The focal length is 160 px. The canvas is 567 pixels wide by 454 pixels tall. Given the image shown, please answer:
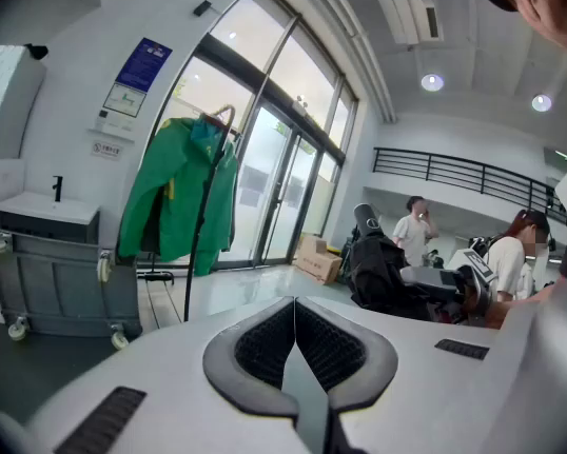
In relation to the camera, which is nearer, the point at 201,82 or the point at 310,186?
the point at 201,82

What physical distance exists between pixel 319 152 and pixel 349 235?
2350 mm

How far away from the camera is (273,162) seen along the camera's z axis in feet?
7.61

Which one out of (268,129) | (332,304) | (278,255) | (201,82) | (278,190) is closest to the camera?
(332,304)

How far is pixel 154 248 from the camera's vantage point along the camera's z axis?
61.7 centimetres

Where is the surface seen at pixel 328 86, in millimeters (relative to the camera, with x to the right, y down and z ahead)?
(931, -2984, 2616)

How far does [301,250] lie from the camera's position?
121.59 inches

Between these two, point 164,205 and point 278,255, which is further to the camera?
point 278,255

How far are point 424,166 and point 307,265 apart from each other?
4185mm

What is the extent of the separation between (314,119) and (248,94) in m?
1.40

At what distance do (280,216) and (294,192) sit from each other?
51.4 cm

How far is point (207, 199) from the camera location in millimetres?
638

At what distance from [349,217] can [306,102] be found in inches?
111.81

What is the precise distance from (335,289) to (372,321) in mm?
2915

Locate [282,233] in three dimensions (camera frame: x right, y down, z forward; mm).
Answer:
(-10, 116, 2905)

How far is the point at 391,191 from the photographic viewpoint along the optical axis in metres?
3.79

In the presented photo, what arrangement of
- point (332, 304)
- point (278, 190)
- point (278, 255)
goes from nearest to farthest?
point (332, 304)
point (278, 190)
point (278, 255)

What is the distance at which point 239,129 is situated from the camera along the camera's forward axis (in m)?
1.80

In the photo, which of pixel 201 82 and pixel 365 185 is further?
pixel 365 185

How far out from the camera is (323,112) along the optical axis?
273.7 centimetres

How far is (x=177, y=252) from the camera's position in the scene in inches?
26.42

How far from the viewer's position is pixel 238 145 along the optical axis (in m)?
1.82

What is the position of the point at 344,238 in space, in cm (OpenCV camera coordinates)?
(157.6, 31.1, 398.0)
